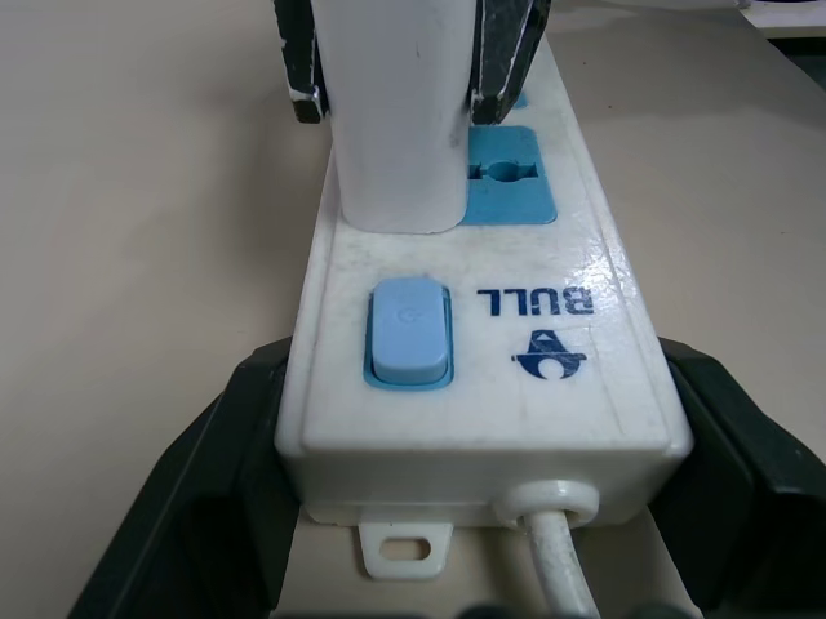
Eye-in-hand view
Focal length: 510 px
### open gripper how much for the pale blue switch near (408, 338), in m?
Close to 0.011 m.

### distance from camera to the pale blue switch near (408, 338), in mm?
I'd say 74 mm.

